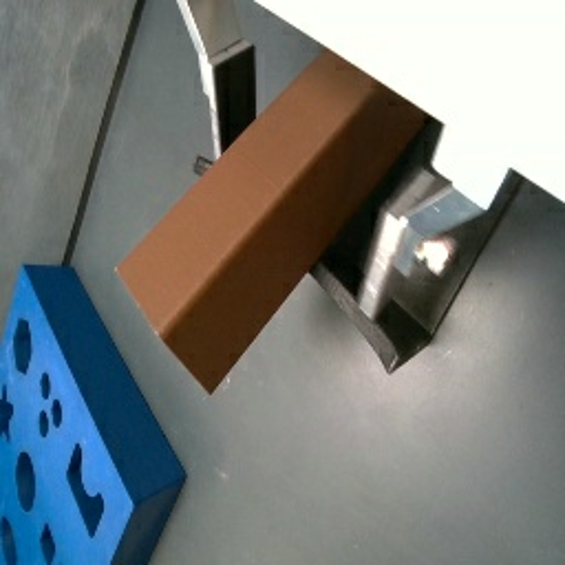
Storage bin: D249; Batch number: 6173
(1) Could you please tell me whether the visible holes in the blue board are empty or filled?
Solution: The visible holes in the blue board are empty.
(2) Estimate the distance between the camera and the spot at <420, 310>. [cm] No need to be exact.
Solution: around 18 cm
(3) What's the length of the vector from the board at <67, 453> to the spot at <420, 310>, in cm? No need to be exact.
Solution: around 29 cm
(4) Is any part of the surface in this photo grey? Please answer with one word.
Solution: Yes
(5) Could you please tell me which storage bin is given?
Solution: Storage bin D249
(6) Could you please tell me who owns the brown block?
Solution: I'm sorry, but the photo can't show who owns the brown block.
